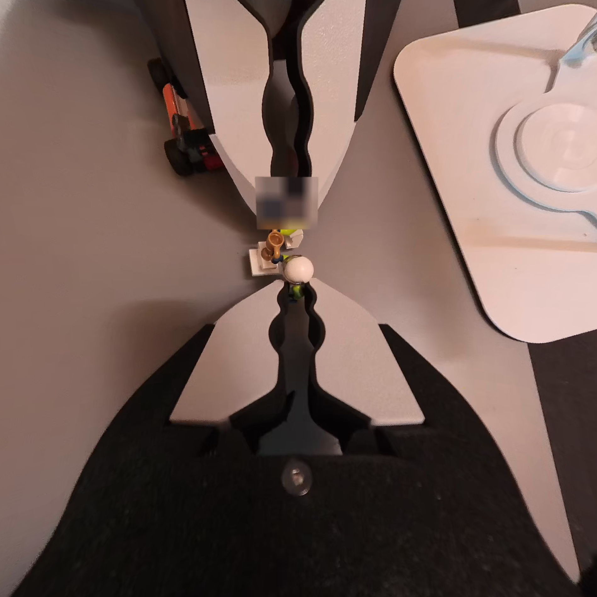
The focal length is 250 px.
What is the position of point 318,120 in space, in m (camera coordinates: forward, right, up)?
(0.116, 0.009, 0.081)

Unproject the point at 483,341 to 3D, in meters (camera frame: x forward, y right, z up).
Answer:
(0.156, 0.113, -0.027)

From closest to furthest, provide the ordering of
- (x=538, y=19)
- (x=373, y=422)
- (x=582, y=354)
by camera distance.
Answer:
1. (x=373, y=422)
2. (x=582, y=354)
3. (x=538, y=19)

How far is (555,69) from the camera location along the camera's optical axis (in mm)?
183

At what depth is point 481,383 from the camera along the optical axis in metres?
0.152

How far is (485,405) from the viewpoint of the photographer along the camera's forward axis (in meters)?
0.150

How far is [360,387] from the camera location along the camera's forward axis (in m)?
0.072

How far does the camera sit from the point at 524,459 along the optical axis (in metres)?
0.145

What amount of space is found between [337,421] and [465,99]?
0.231 meters

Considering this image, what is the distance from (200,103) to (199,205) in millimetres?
80

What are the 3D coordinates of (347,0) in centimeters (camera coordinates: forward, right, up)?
(9.6, 1.8, 11.1)

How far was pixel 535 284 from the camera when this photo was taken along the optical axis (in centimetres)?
15.8

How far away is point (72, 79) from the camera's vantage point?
0.192 meters

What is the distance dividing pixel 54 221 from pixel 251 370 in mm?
195

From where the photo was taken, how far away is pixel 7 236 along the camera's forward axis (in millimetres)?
171

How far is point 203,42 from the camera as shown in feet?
0.300

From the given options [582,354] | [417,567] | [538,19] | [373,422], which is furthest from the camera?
[538,19]

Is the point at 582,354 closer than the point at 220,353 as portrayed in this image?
No

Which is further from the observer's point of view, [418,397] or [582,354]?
[582,354]

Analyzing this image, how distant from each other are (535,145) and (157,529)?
9.98 inches

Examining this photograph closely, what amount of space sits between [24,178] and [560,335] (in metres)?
0.366

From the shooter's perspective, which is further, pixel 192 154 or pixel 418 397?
pixel 192 154

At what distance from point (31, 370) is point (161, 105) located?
0.653 feet
